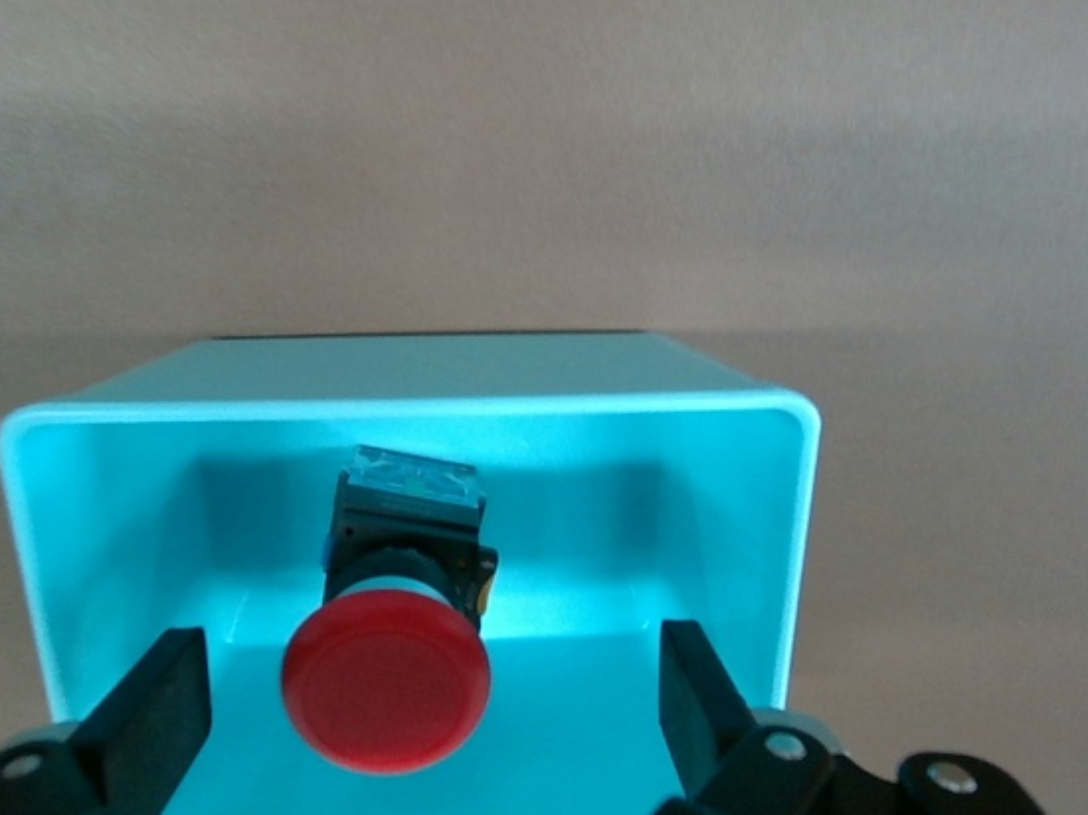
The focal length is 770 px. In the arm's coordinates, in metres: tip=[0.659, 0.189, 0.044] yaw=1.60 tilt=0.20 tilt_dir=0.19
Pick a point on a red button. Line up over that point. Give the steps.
Red button: at (388, 687)
Going straight down, the gripper lands at: (438, 642)
Gap right in the picture ~ -0.008 m
Gap up in the picture ~ 0.010 m, ignoring height (the point only appears below the landing spot because of the viewpoint)
Picture right, in the arm's axes = (cos(yaw), sin(yaw)) = (cos(1.60), sin(1.60)) = (-0.029, 1.000)
Picture up, in the arm's axes = (-sin(yaw), cos(yaw)) = (-1.000, -0.029)
Move = gap right * picture right + gap up * picture up = -0.008 * (-0.029, 1.000) + 0.010 * (-1.000, -0.029) = (-0.010, -0.008) m
Target = tip + move = (0.659, 0.189) + (-0.010, -0.008) = (0.649, 0.181) m
Distance to move = sqrt((-0.010)**2 + (-0.008)**2) = 0.013 m
Lined up before the move (within 0.02 m)? 0.013 < 0.02, so yes
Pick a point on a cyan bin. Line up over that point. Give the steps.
Cyan bin: at (402, 400)
Going straight down, the gripper lands at: (438, 642)
Gap right in the picture ~ -0.003 m
Gap up in the picture ~ 0.061 m
Picture right, in the arm's axes = (cos(yaw), sin(yaw)) = (cos(1.60), sin(1.60)) = (-0.029, 1.000)
Picture up, in the arm's axes = (-sin(yaw), cos(yaw)) = (-1.000, -0.029)
Move = gap right * picture right + gap up * picture up = -0.003 * (-0.029, 1.000) + 0.061 * (-1.000, -0.029) = (-0.061, -0.005) m
Target = tip + move = (0.659, 0.189) + (-0.061, -0.005) = (0.598, 0.184) m
Distance to move = sqrt((-0.061)**2 + (-0.005)**2) = 0.061 m
Lined up before the move (within 0.02 m)? 0.061 >= 0.02, so no
